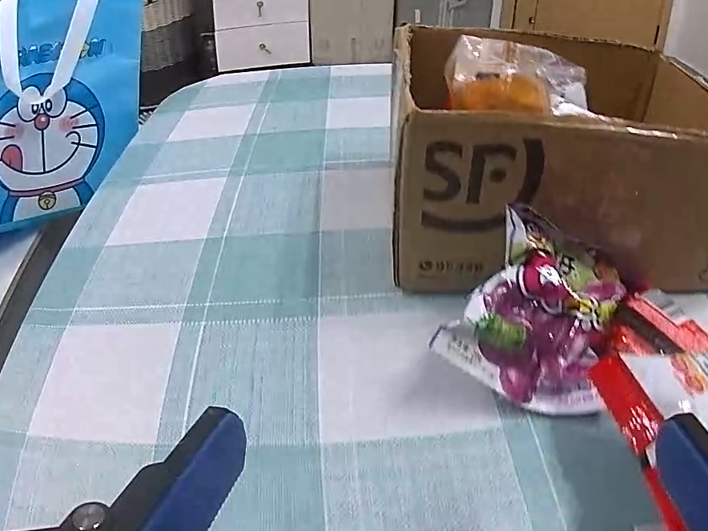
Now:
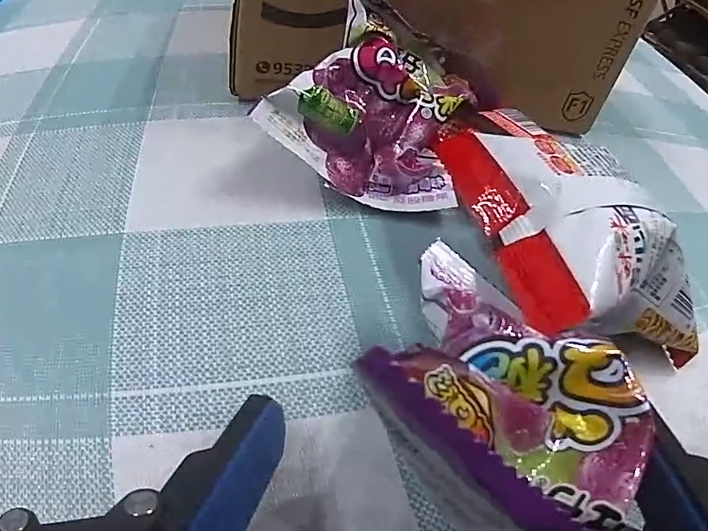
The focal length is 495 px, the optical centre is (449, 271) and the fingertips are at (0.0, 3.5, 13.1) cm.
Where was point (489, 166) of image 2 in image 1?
[636, 389]
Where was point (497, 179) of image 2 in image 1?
[642, 401]
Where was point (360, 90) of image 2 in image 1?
[526, 307]
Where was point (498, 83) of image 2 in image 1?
[643, 261]
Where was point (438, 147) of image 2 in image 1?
[595, 367]
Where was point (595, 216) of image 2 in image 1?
out of view
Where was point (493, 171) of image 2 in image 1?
[639, 394]
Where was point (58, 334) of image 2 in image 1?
out of view
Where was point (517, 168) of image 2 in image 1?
[658, 391]
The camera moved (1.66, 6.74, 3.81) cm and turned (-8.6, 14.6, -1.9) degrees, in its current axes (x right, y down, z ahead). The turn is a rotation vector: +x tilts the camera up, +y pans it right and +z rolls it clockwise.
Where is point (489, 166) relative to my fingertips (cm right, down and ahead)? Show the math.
Same point in image 1: (636, 389)
Lens distortion: too large to triangulate
Depth by eye ≈ 19.5 cm
Right of the camera = (x - centre x) × depth / focal length = (489 - 449) × 19.5 / 495 = 1.6 cm
Down from the camera = (y - centre y) × depth / focal length = (166 - 271) × 19.5 / 495 = -4.1 cm
From the fingertips = (right, down, depth) - fingertips = (1.6, -4.1, 19.5) - (0.0, 3.5, 13.1) = (1.6, -7.6, 6.4) cm
Between the fingers? no
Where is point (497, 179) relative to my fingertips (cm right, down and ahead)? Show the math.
Same point in image 1: (642, 401)
Lens distortion: too large to triangulate
Depth by eye ≈ 19.1 cm
Right of the camera = (x - centre x) × depth / focal length = (497 - 449) × 19.1 / 495 = 1.9 cm
Down from the camera = (y - centre y) × depth / focal length = (179 - 271) × 19.1 / 495 = -3.5 cm
From the fingertips = (right, down, depth) - fingertips = (1.9, -3.5, 19.1) - (0.0, 3.5, 13.1) = (1.9, -7.0, 6.0) cm
Between the fingers? no
